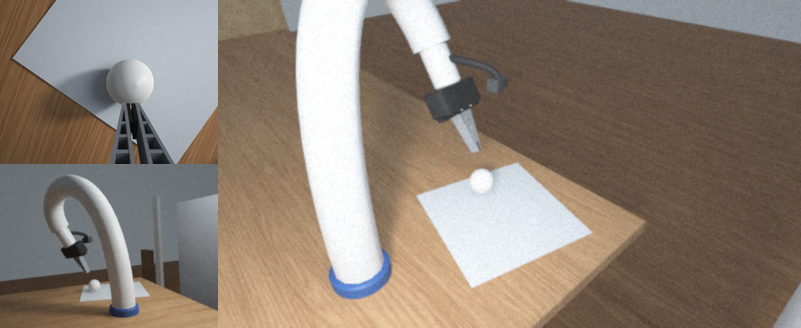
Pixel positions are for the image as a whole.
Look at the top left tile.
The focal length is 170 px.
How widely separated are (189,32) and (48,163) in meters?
0.230

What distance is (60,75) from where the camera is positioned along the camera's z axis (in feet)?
0.631

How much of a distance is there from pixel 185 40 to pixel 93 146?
170mm

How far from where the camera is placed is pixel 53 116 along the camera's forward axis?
19.7 centimetres

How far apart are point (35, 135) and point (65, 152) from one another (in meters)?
0.039

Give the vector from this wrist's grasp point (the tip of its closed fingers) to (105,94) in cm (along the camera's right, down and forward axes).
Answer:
(-1.8, -0.7, 8.0)

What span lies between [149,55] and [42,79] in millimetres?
126

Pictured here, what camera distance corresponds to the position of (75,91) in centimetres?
19.6

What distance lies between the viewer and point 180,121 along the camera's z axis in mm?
219

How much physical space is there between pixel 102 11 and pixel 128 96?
102 millimetres

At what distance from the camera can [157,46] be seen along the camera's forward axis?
207 millimetres

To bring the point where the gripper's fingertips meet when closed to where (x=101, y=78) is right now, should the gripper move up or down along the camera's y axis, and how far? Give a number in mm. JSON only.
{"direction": "up", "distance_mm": 25}

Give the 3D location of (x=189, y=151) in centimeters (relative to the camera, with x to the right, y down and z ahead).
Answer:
(10.5, 9.0, 22.6)

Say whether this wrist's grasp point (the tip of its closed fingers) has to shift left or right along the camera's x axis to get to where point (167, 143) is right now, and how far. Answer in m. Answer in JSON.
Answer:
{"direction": "right", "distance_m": 0.059}

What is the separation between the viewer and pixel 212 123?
0.749 ft

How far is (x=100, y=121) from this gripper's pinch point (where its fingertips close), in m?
0.091

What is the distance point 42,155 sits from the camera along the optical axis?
198mm

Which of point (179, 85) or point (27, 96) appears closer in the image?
point (27, 96)

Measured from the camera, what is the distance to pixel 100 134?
0.207 metres

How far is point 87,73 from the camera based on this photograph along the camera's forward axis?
7.75 inches

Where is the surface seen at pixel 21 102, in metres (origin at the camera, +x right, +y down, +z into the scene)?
(-0.097, 0.022, 0.190)

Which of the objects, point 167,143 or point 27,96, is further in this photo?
point 167,143

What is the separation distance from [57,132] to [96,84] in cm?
7.2

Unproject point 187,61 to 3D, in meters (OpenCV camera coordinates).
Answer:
(0.097, -0.026, 0.214)
